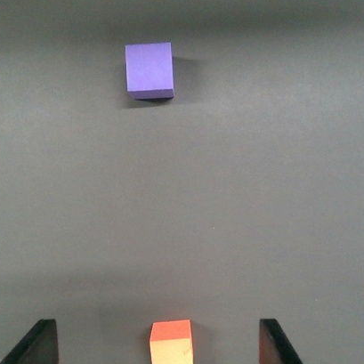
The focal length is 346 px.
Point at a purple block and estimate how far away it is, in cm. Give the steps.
Position in the image: (150, 69)
Edges: (148, 44), (151, 99)
Apparent span = sqrt((151 - 148)^2 + (99 - 44)^2) = 55 px
Physical span: about 7.3 cm
Distance = focal length * physical span / apparent span = 346 * 7.3 / 55 = 45.9 cm
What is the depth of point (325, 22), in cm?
50.0
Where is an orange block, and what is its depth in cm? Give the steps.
Position in the image: (171, 350)
Edges: (149, 351), (193, 348)
Apparent span = sqrt((193 - 149)^2 + (351 - 348)^2) = 44 px
Physical span: about 6.6 cm
Distance = focal length * physical span / apparent span = 346 * 6.6 / 44 = 51.9 cm
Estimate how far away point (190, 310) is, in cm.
56.5
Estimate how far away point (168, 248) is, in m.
0.551
